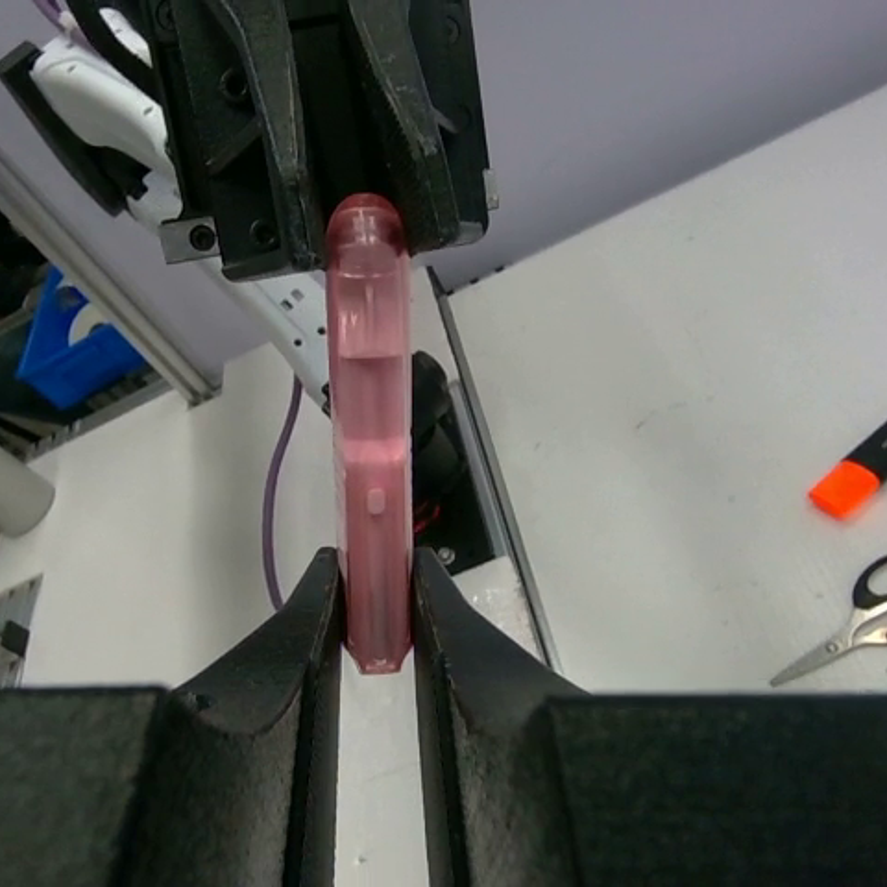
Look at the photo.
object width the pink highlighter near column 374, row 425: 1.2 centimetres
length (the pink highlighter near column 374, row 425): 7.9 centimetres
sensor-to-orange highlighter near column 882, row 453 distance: 45.1 centimetres
